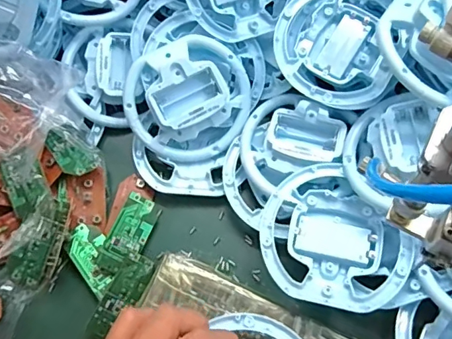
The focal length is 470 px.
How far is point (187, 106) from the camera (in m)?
0.382
